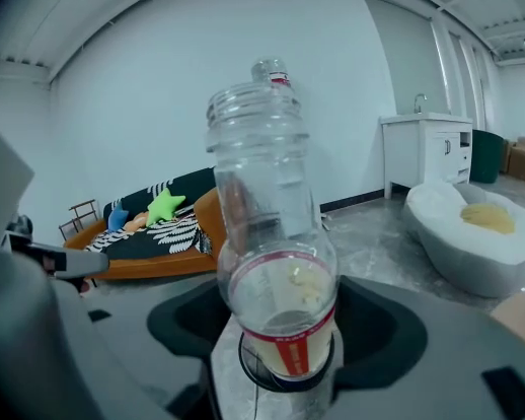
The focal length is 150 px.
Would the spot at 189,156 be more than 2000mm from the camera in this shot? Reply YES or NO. NO
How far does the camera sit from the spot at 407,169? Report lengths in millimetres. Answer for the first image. 900mm
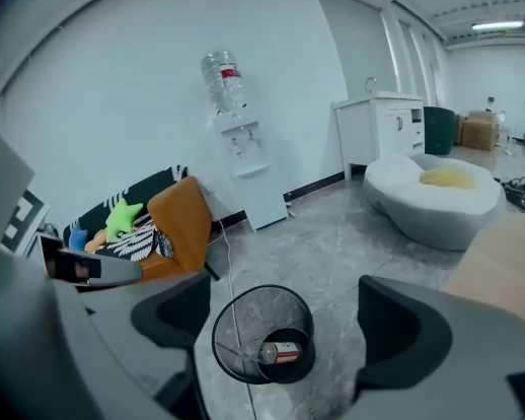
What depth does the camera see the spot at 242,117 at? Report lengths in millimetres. 851mm
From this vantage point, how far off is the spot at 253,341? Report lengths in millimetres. 402mm
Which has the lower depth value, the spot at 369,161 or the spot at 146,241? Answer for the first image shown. the spot at 146,241
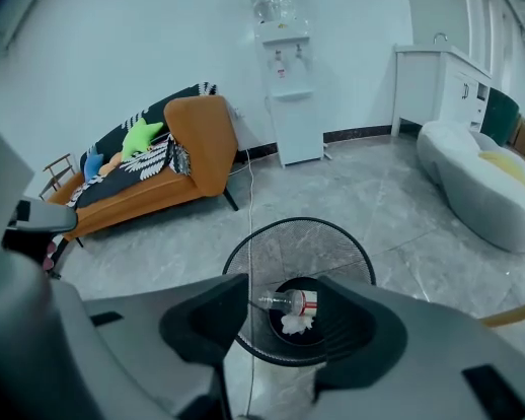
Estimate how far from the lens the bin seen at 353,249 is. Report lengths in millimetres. 220mm
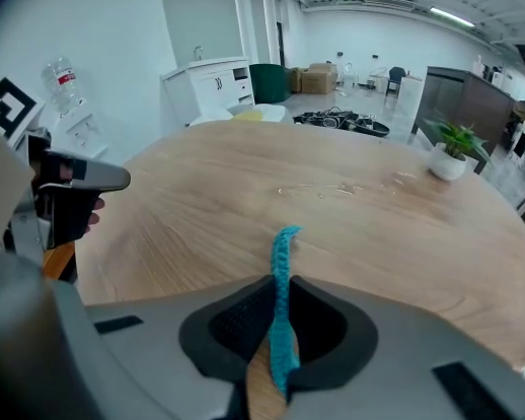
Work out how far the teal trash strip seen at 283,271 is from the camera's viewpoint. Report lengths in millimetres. 112mm
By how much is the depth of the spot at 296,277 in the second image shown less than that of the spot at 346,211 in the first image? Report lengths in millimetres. 599mm
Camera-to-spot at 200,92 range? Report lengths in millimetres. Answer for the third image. 819mm
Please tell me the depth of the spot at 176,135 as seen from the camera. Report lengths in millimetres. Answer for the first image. 1126mm
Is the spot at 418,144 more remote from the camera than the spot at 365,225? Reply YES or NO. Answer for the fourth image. YES
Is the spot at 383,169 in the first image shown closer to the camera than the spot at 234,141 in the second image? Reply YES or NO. NO
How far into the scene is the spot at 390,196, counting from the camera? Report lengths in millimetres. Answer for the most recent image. 149mm
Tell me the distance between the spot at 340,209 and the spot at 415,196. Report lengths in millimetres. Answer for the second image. 564mm
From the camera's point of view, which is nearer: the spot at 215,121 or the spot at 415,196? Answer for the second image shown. the spot at 415,196
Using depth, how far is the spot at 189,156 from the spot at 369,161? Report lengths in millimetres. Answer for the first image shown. 1599mm
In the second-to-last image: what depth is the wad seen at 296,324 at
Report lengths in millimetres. 327mm
